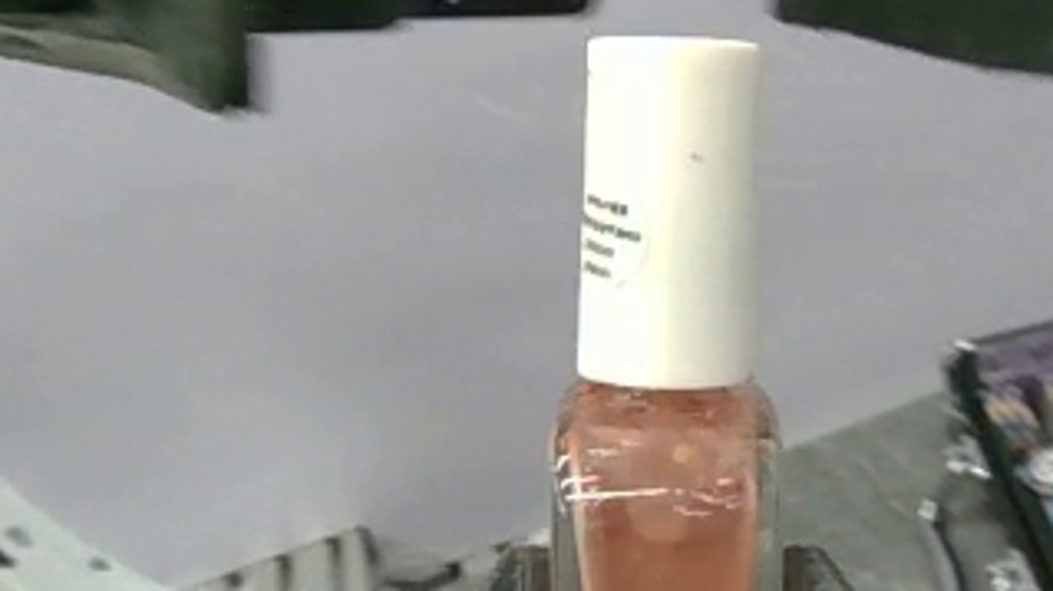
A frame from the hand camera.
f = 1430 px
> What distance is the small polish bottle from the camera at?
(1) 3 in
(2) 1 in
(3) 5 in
(3) 5 in
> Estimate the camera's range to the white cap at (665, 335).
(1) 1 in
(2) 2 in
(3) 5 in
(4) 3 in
(3) 5 in
